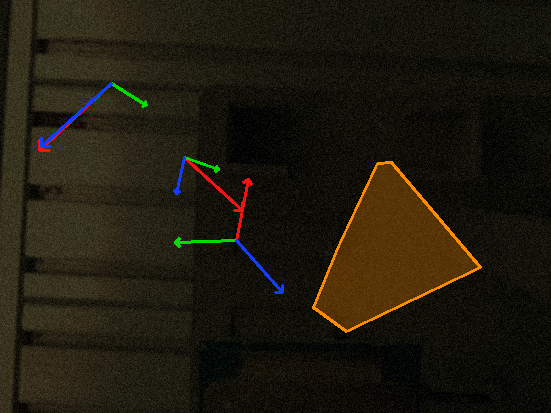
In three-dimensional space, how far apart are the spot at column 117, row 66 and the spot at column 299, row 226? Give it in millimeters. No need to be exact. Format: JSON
{"estimate_mm": 131}
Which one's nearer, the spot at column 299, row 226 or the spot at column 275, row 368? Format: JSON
{"estimate": "spot at column 275, row 368"}
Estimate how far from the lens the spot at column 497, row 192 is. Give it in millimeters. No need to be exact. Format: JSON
{"estimate_mm": 399}
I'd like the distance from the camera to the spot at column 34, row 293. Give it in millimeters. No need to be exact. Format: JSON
{"estimate_mm": 404}
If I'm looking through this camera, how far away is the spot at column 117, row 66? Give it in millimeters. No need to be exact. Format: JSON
{"estimate_mm": 399}
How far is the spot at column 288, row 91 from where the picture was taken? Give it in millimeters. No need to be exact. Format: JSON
{"estimate_mm": 395}
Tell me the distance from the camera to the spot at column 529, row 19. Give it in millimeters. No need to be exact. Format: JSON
{"estimate_mm": 400}
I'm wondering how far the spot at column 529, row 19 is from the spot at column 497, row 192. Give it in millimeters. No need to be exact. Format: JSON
{"estimate_mm": 96}
